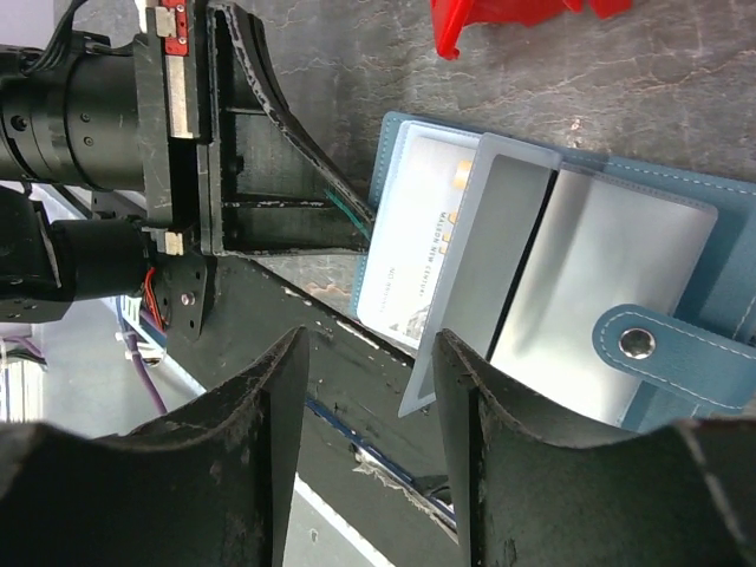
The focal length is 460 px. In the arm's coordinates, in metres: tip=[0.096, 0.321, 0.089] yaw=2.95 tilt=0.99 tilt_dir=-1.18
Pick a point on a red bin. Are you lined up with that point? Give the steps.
Red bin: pixel (444, 23)
Spot straight below the gripper: (479, 308)
Error right in the image: about 0.009 m (as if seen from straight overhead; perspective puts the point's pixel left of the landing spot)
Error up in the image: about 0.104 m
Image right, in the arm's axes = (cos(yaw), sin(yaw)) = (cos(2.95), sin(2.95)) = (-0.982, 0.190)
Image up, in the arm's axes = (-sin(yaw), cos(yaw)) = (-0.190, -0.982)
Move = error right * image right + error up * image up = 0.009 * (-0.982, 0.190) + 0.104 * (-0.190, -0.982) = (-0.029, -0.100) m
Target = tip + move = (0.096, 0.321) + (-0.029, -0.100) = (0.067, 0.221) m
Distance to move = sqrt((-0.029)^2 + (-0.100)^2) = 0.104 m
Lined up (within 0.02 m)? 0.104 >= 0.02, so no
